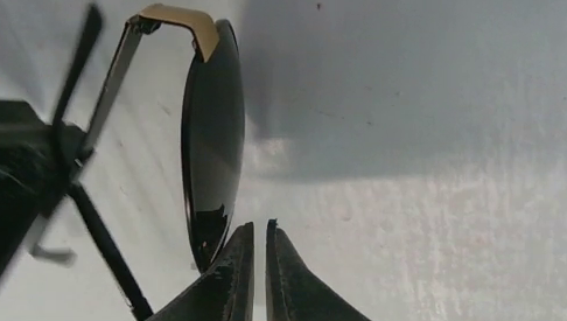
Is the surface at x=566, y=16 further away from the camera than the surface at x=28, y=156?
no
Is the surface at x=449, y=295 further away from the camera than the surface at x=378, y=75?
yes
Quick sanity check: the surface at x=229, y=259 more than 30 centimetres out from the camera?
no
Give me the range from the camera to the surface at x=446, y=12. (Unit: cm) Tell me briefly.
12.2 centimetres.
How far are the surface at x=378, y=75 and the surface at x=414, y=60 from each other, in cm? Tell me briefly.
It comes to 1.0 centimetres.
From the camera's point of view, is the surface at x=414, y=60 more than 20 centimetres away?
no
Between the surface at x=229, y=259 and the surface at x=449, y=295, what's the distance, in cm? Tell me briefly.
Roughly 9.1 centimetres in a straight line.
